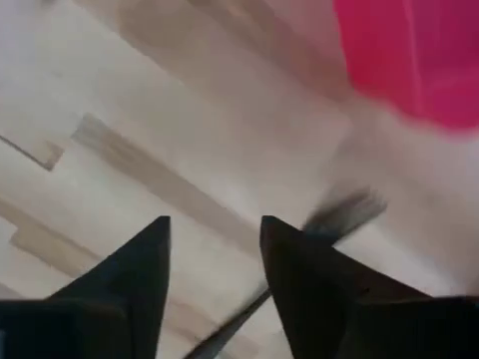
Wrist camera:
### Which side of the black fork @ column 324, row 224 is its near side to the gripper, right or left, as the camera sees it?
left

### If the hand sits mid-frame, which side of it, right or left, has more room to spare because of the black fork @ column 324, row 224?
left

